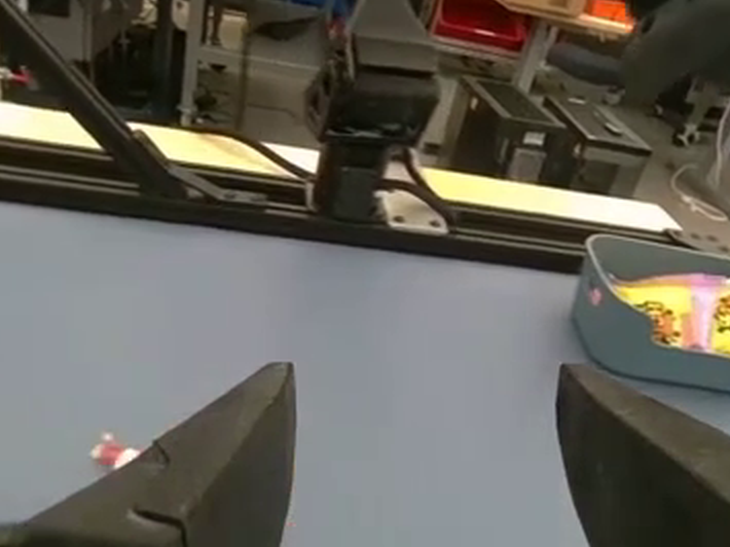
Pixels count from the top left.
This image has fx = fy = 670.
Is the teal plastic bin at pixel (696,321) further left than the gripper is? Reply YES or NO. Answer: NO
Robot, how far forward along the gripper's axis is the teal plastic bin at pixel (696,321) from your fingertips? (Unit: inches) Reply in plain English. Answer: Depth-wise, along the approach, the teal plastic bin at pixel (696,321) lies in front of the fingers by 12 inches.
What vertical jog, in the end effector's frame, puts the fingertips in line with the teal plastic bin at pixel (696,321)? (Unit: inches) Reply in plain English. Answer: For the arm to point straight at the teal plastic bin at pixel (696,321), its up/down shift in the tool frame is 5 inches down.
